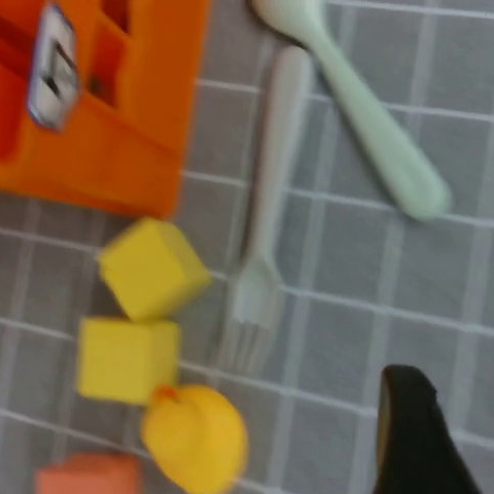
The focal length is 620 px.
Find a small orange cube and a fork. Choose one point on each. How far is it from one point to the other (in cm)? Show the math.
Small orange cube: at (87, 473), depth ≈ 31.2 cm
Fork: at (254, 311), depth ≈ 32.5 cm
Gap across the image ≈ 11.5 cm
Depth gap = 32.5 - 31.2 = 1.3 cm
Total distance = √(gap across the image² + depth gap²) = √(11.5² + 1.3²) = 11.6 cm
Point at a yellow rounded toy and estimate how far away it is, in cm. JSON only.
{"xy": [192, 429], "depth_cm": 29.8}
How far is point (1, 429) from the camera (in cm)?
36.6
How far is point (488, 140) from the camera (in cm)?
29.8
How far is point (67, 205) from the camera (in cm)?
35.4
